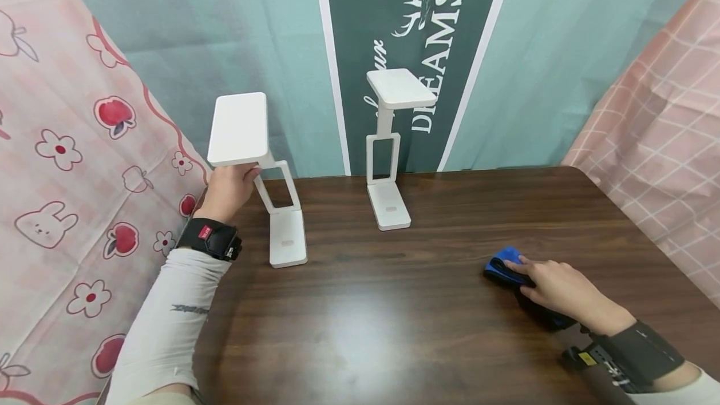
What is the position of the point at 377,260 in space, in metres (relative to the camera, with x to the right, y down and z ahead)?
(0.034, 0.131, 0.533)

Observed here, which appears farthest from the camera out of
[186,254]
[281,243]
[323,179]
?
[323,179]

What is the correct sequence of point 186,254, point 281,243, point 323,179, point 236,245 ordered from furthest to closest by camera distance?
point 323,179 → point 281,243 → point 236,245 → point 186,254

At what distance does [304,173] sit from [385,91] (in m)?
0.384

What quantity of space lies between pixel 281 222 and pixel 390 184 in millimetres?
277

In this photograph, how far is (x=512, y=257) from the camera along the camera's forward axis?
508 mm

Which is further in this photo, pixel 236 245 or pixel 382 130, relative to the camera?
pixel 382 130

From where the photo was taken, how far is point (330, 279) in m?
0.505

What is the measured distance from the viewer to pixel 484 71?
502 mm

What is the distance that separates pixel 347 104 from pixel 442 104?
0.202m

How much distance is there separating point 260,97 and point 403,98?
0.211 metres

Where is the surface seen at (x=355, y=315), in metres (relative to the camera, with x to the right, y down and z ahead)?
(-0.008, 0.218, 0.459)

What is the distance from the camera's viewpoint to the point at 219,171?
42.8 cm

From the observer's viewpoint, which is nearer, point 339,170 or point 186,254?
point 186,254

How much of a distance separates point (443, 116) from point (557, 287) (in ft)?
1.350

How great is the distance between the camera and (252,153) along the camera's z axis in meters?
0.326

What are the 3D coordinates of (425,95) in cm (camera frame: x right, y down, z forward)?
(9.0, -16.4, 36.6)

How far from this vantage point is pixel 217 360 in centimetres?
41.4

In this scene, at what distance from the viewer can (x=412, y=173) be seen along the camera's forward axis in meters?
0.722

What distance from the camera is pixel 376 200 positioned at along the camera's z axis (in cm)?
62.2

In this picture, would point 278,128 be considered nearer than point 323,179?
Yes

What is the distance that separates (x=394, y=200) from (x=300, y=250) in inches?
9.79

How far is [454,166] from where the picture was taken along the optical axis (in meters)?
0.712
